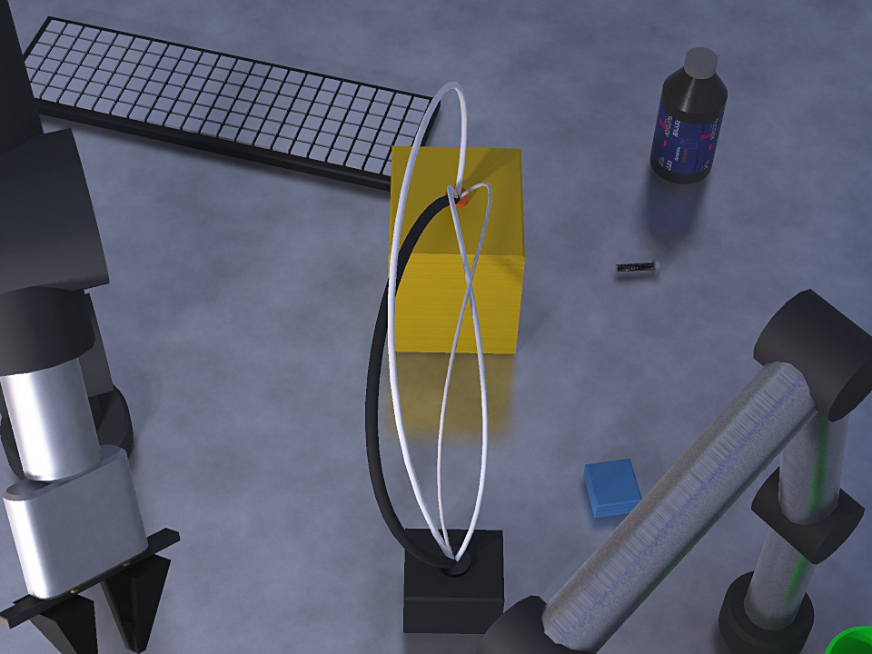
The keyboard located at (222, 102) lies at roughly 1.64 m from the camera.
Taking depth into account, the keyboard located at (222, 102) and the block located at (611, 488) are 0.59 m apart.
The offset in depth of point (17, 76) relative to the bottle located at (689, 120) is -0.71 m.
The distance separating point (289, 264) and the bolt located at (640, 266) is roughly 0.33 m.
